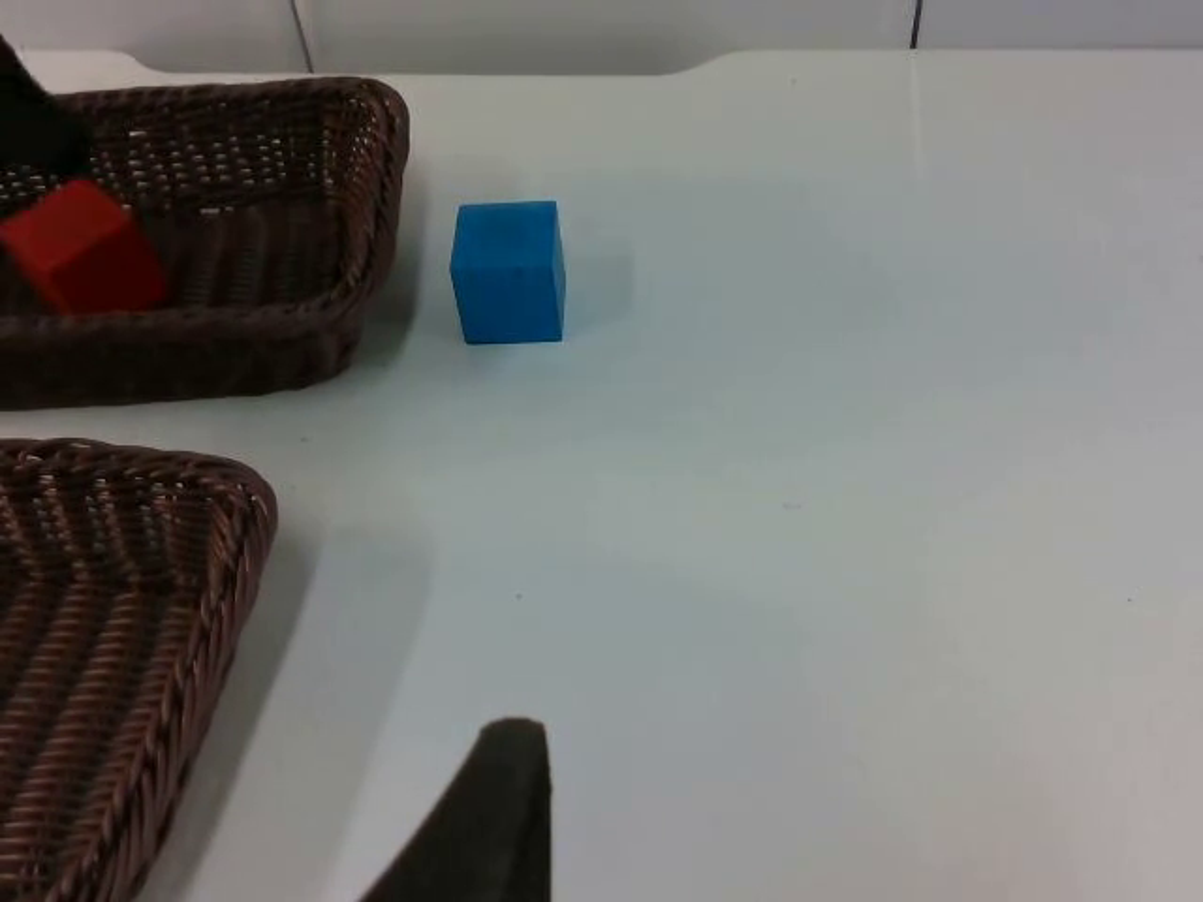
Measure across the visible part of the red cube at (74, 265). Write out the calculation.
Real span ≈ 5.3 cm
Edge pixels: (40, 290), (136, 223)
Span in pixels = √((136 - 40)² + (290 - 223)²) = 117 px
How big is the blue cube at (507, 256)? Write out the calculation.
Real span ≈ 6.8 cm
Edge pixels: (505, 202), (511, 343)
Span in pixels = √((511 - 505)² + (343 - 202)²) = 141 px
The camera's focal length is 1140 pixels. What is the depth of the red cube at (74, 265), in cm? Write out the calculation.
Distance = focal length · real span / span in pixels = 1140 · 5.3 / 117 = 51.6 cm
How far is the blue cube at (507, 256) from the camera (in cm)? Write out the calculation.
Distance = focal length · real span / span in pixels = 1140 · 6.8 / 141 = 55.0 cm
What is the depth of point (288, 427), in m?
0.543
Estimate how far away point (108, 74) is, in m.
0.763
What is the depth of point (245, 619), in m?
0.412
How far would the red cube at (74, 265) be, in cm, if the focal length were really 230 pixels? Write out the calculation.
Distance = focal length · real span / span in pixels = 230 · 5.3 / 117 = 10.4 cm
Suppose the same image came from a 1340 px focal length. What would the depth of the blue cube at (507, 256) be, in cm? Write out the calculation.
Distance = focal length · real span / span in pixels = 1340 · 6.8 / 141 = 64.6 cm
